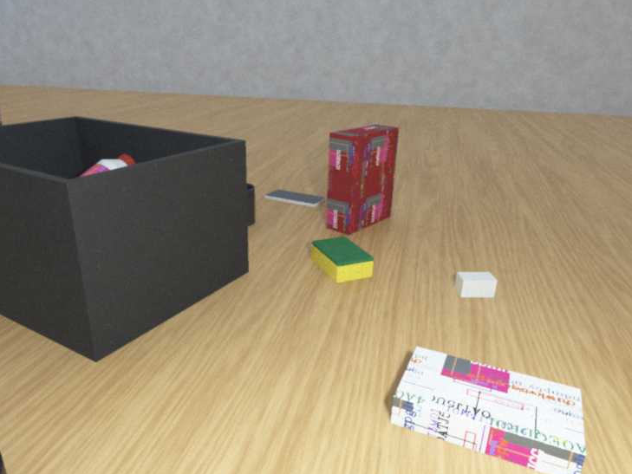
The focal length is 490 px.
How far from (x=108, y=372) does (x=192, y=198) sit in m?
0.245

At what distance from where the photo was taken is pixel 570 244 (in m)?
0.986

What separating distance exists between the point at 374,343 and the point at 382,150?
491 mm

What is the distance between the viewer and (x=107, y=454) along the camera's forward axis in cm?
45.2

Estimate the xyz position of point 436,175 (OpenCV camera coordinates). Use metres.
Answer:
(0.358, -0.183, 1.477)

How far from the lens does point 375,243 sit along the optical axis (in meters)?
0.963

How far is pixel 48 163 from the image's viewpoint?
34.79 inches

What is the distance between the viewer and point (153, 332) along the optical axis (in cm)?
64.5

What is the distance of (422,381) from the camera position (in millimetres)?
514

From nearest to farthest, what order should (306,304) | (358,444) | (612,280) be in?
(358,444) < (306,304) < (612,280)

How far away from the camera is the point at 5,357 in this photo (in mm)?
583

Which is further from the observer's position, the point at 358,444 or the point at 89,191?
the point at 89,191

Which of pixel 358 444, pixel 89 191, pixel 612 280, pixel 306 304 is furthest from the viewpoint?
pixel 612 280

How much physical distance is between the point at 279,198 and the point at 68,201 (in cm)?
70.8

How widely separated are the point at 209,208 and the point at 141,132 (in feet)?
0.781

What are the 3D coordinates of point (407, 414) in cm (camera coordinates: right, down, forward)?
(9.1, 17.8, 49.3)

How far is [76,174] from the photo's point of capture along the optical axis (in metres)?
0.937

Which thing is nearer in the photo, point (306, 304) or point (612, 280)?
point (306, 304)

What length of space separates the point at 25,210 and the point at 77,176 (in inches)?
16.29

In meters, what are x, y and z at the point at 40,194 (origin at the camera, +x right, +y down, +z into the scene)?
(-0.300, -0.046, 0.530)

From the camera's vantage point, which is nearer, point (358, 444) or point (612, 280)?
point (358, 444)

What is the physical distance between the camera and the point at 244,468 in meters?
0.444

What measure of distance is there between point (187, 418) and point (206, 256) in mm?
272
